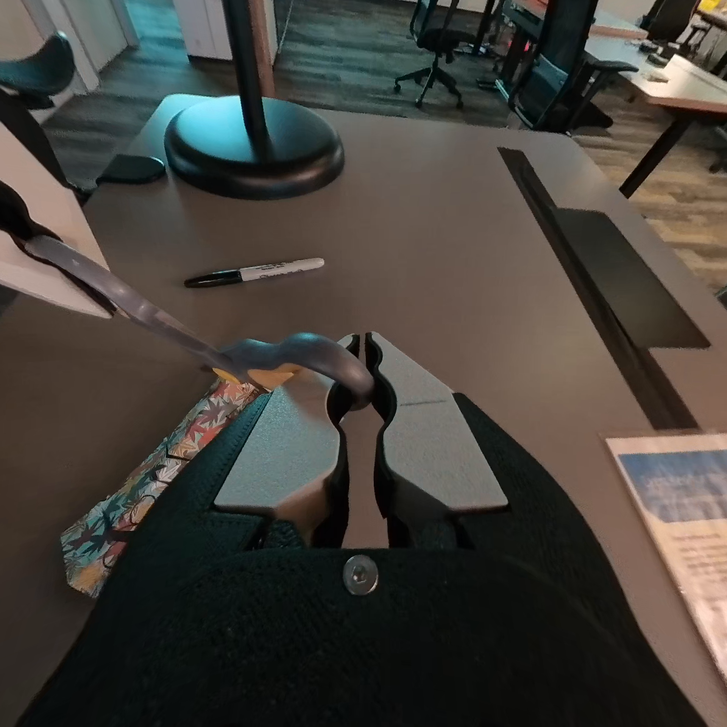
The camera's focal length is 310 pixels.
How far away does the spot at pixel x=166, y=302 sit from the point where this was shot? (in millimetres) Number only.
288
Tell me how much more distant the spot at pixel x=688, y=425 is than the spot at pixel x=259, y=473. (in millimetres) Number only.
204
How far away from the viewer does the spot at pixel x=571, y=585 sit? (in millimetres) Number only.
52
